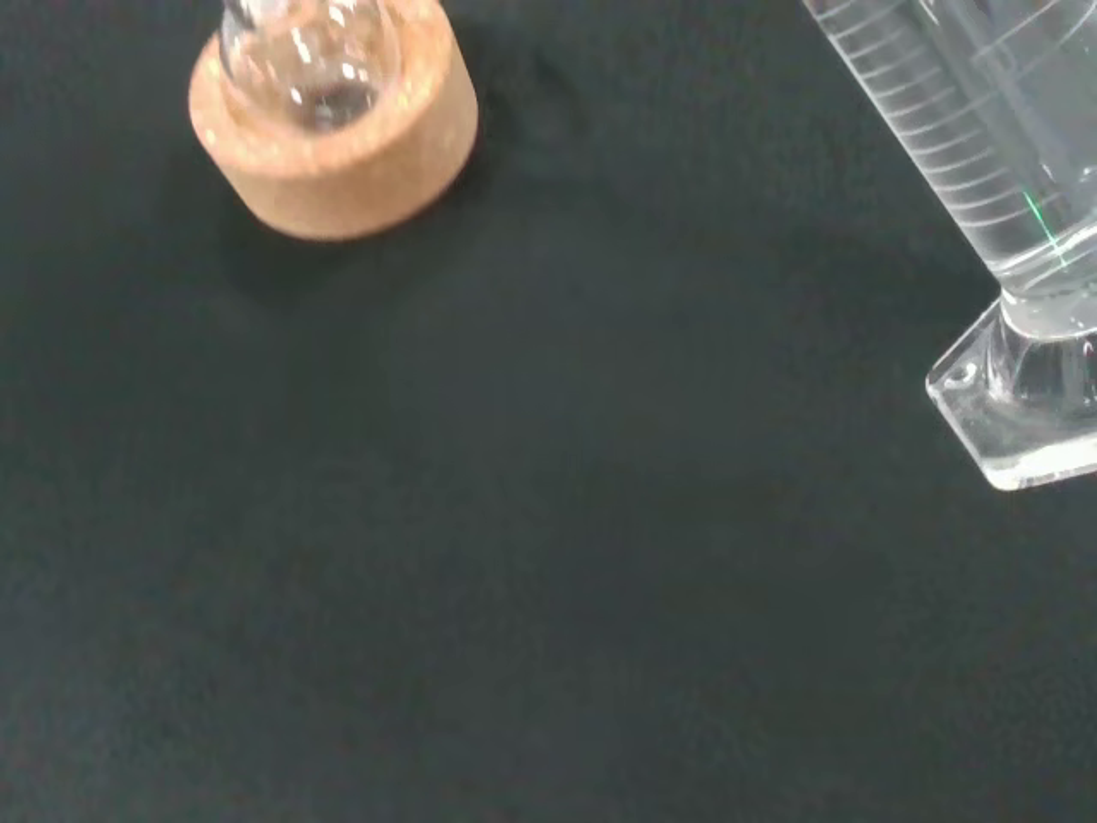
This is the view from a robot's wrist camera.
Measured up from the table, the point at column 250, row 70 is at 37 millimetres.
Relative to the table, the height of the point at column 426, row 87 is 28 millimetres.
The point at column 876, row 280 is 0 millimetres above the table.
